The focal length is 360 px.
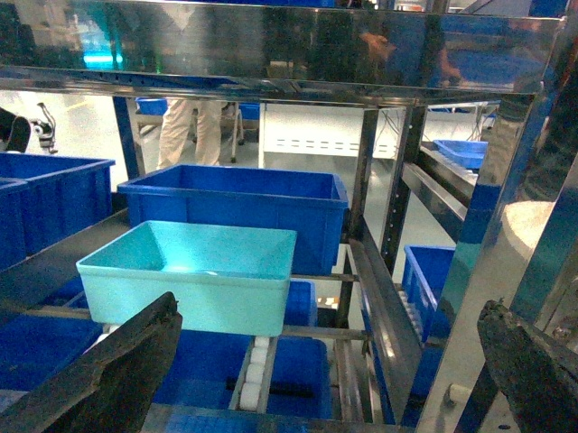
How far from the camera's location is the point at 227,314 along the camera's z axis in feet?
1.832

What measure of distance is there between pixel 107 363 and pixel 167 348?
2.2 centimetres

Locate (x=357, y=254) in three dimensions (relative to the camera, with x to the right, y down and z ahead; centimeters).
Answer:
(15.1, 8.0, 92.9)

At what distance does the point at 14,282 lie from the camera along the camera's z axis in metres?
0.634

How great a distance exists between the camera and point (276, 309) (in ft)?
1.810

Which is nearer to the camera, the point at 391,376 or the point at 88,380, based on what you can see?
the point at 88,380

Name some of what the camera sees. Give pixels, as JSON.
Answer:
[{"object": "bin", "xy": [194, 275]}]

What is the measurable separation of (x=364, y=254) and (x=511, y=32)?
0.749 m

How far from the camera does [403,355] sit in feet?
1.719

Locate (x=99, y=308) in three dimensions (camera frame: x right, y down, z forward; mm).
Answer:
(-307, 132, 569)

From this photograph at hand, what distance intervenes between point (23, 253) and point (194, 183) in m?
0.453

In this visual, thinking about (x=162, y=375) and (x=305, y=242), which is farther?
(x=305, y=242)

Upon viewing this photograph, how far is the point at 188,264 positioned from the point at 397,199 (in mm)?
564

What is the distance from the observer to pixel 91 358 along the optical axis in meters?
0.074

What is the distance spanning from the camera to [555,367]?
74mm

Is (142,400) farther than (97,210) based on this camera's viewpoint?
No

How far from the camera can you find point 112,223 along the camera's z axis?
92.6 cm

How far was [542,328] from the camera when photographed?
1.037 ft
